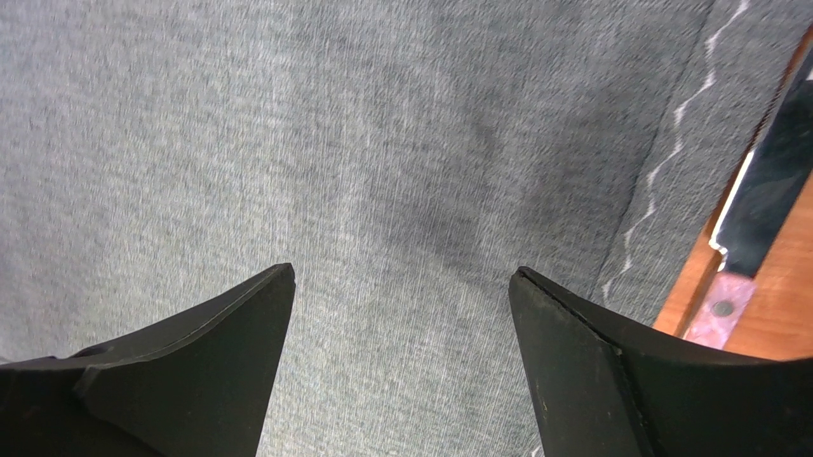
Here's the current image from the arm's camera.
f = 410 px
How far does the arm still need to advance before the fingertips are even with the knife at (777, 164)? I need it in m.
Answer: Still 0.016 m.
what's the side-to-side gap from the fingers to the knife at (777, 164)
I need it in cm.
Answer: 12.1 cm to the right to line up with the knife at (777, 164).
